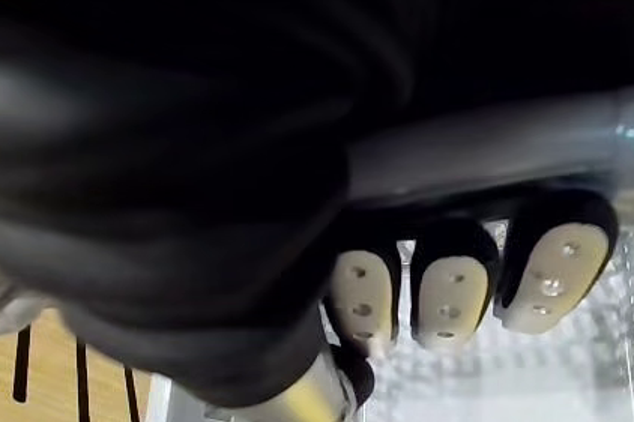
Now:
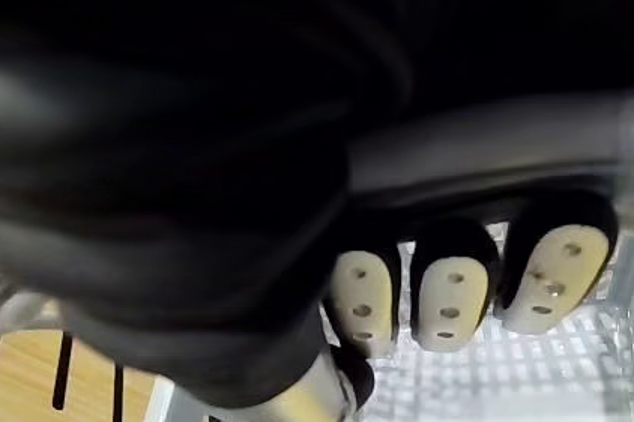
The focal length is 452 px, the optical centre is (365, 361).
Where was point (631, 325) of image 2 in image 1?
hidden
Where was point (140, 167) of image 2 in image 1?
on the gripper
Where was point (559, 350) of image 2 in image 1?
hidden
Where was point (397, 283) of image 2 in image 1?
on the gripper
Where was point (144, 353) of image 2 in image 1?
on the gripper
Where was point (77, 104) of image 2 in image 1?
on the gripper
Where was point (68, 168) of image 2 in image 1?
on the gripper
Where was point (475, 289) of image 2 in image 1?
on the gripper
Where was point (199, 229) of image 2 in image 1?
on the gripper
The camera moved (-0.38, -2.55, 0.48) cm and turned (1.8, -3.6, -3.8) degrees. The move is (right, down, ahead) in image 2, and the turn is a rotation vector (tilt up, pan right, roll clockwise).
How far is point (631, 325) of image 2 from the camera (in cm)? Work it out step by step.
In image 1: hidden, so can't triangulate
Depth by eye ≈ 31.0 cm
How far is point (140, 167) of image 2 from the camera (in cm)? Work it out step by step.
In image 1: it moves with the camera, so can't triangulate
Depth by eye ≈ 4.5 cm
